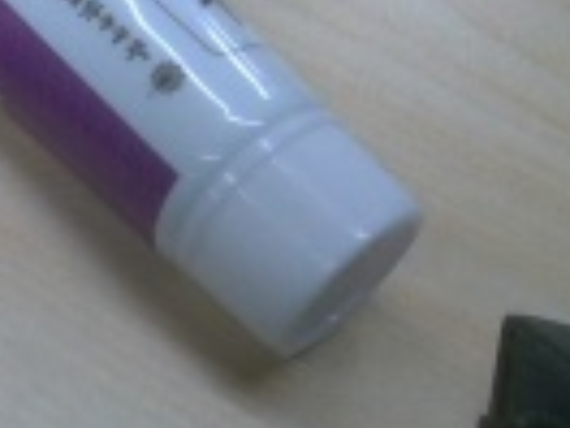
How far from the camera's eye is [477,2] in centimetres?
18.6

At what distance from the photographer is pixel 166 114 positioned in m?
0.124

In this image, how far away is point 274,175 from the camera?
0.395 feet

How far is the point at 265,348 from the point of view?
139mm

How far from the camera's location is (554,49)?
0.182 metres

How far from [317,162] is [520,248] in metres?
0.049

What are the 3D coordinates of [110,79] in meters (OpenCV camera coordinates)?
(-0.024, -0.018, 0.127)

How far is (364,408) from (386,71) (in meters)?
0.064

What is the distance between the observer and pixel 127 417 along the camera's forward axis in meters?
0.129

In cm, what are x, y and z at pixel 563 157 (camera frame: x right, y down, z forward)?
(4.4, -0.9, 16.8)

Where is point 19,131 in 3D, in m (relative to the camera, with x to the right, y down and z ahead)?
(-0.044, -0.014, 0.153)

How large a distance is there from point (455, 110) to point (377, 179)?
0.170ft

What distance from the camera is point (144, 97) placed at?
125 millimetres

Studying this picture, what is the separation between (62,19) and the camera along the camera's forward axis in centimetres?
13.2

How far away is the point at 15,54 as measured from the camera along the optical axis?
13.4cm

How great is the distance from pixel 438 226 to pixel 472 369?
0.025 meters
